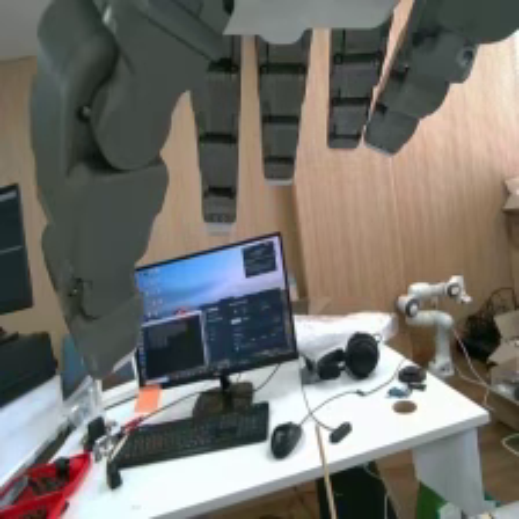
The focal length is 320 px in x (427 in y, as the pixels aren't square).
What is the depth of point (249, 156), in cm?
277.3
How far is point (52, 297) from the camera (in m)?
2.64
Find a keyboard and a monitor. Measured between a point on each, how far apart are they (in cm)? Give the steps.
Keyboard: pixel (191, 436), depth ≈ 88.6 cm
Monitor: pixel (223, 311), depth ≈ 105.7 cm
Offset in the image plane ≈ 25.3 cm
Depth offset = 105.7 - 88.6 = 17.1 cm
Distance = √(offset in the image plane² + depth offset²) = √(25.3² + 17.1²) = 30.5 cm
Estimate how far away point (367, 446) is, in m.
0.72
